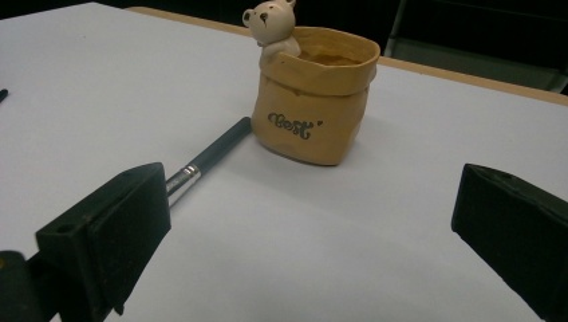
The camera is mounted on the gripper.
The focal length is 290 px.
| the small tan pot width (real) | 7cm. |
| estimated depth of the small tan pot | 18cm. |
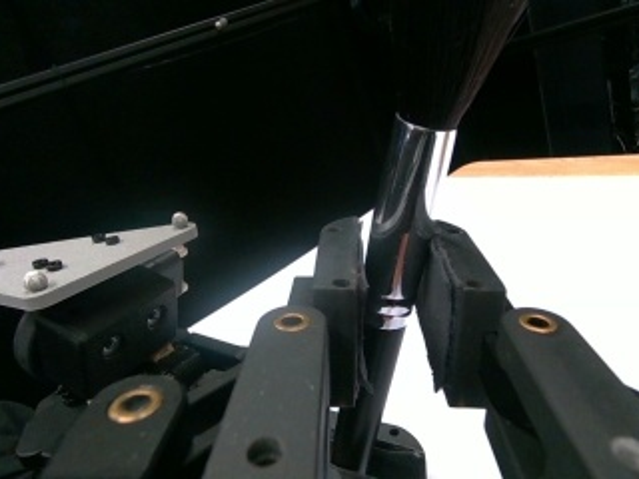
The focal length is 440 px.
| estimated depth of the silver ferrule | 8cm. |
